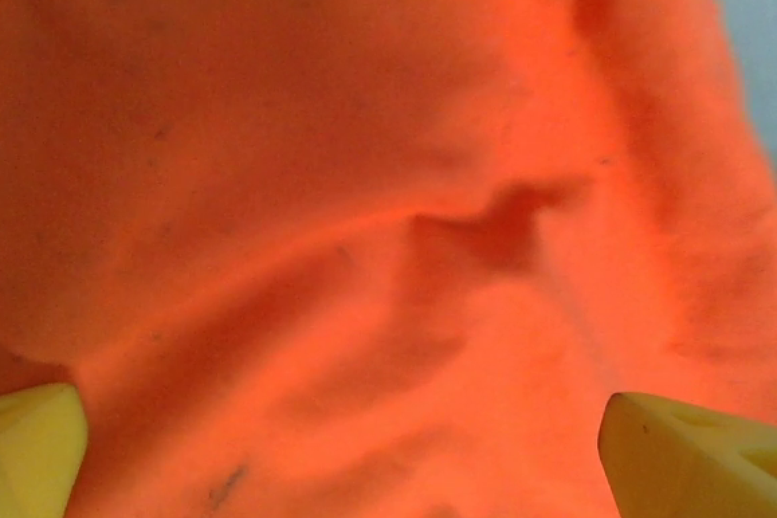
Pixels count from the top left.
> In the gripper's own frame, where vertically is the red-orange cloth at x=349, y=185 compared with the gripper's line of pointing?
A: 2 cm down
B: 2 cm up
B
> remaining end effector advance to the red-orange cloth at x=349, y=185?
A: 3 cm
B: 5 cm
B
